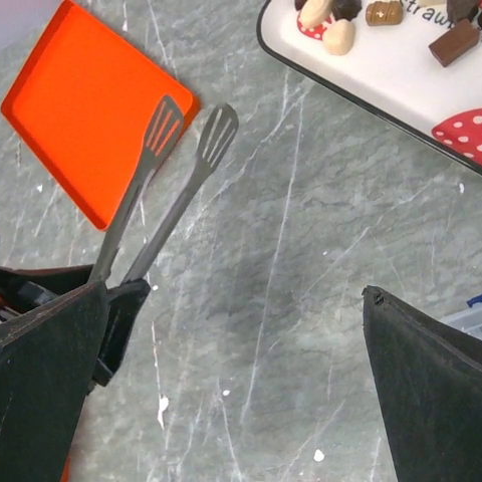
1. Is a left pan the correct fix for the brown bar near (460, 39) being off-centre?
no
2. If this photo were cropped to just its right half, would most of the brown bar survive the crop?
yes
